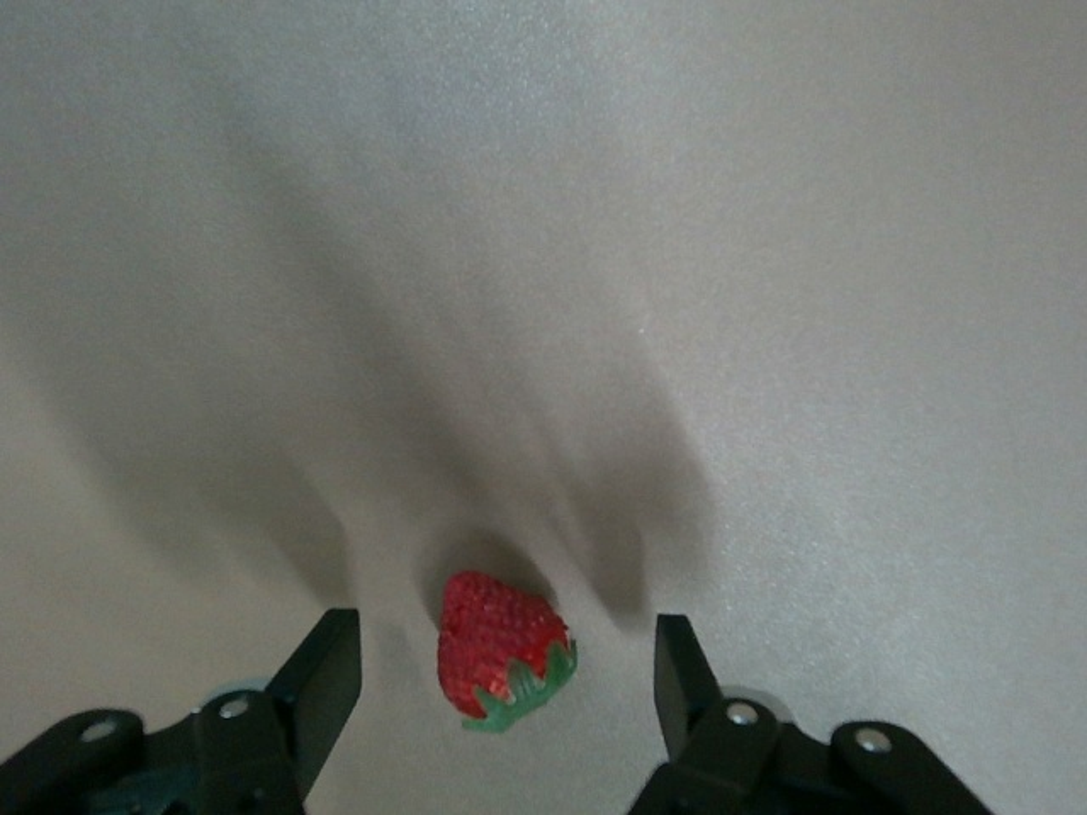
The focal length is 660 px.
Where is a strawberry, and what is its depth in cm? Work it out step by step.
Position in the image: (506, 652)
Edges: (498, 730), (514, 588)
Size in the image = √((514 − 498)² + (730 − 588)²) = 143 px
Actual size ≈ 3.1 cm
Depth = focal length × actual size ÷ size in the image = 660 × 3.1 ÷ 143 = 14.3 cm
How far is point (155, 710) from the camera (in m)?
0.17
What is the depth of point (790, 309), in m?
0.15
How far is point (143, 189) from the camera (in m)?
0.15
